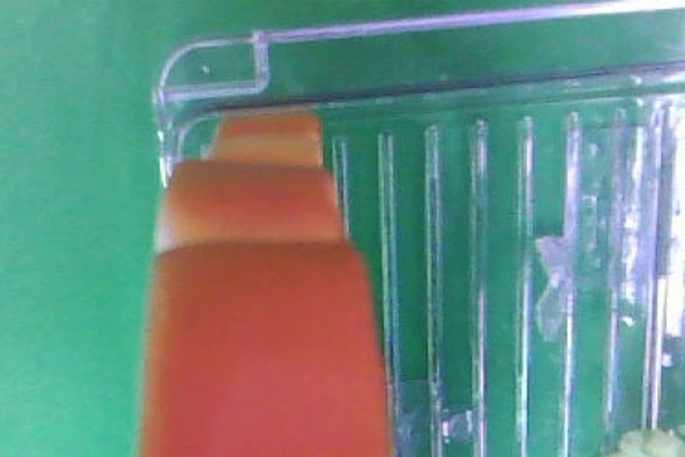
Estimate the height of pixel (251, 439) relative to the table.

Approximately 16.6 centimetres.

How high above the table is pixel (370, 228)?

Approximately 0.0 centimetres.

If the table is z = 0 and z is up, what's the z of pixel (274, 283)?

Approximately 15.8 centimetres.

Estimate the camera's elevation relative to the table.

Approximately 22.4 centimetres.

